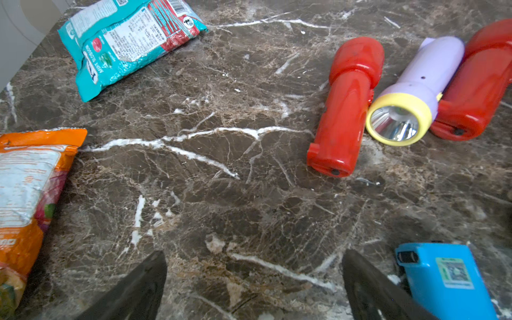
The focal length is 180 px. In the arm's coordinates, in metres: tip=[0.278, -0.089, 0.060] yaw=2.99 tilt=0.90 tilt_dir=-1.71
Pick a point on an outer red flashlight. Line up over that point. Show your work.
Outer red flashlight: pixel (356, 69)
Where the gripper would land: (254, 256)
Gap right in the image ≈ 0.093 m
Gap up in the image ≈ 0.143 m
Image right, in the arm's axes = (cos(yaw), sin(yaw)) = (cos(2.99), sin(2.99)) = (-0.989, 0.151)
Image up, in the arm's axes = (-sin(yaw), cos(yaw)) = (-0.151, -0.989)
Move = gap right × image right + gap up × image up = 0.093 × (-0.989, 0.151) + 0.143 × (-0.151, -0.989) = (-0.114, -0.127) m
Target = tip + move = (0.278, -0.089) + (-0.114, -0.127) = (0.164, -0.216) m
Distance to move = √((-0.114)² + (-0.127)²) = 0.171 m
Lined up before the move (within 0.02 m)? 0.171 ≥ 0.02, so no
